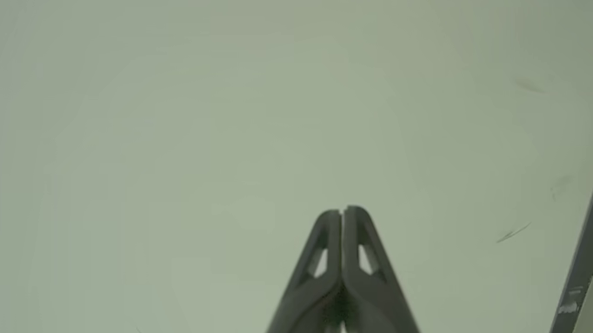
- Give me the range from the camera to the point at (494, 163).
- Roughly 56.1 centimetres.
- How much distance separates the camera from the point at (13, 239)?
- Approximately 53.9 centimetres.
- Report the point-to-point distance between the point at (494, 163) and the point at (180, 47).
- About 41.2 centimetres, straight-line.
- In this photo, does the point at (5, 318) lie less than 40 centimetres from the point the shot was taken from? Write 1 for yes and 0 for no.
- 0
- How far apart are the point at (444, 198) and the point at (283, 114) in real space, point to point?
- Just about 24.0 centimetres.
- What's the distance to the point at (283, 114) from the camera position?
- Its depth is about 53.6 centimetres.
- What's the camera's distance to the point at (180, 47)?
- Looks like 51.6 centimetres.
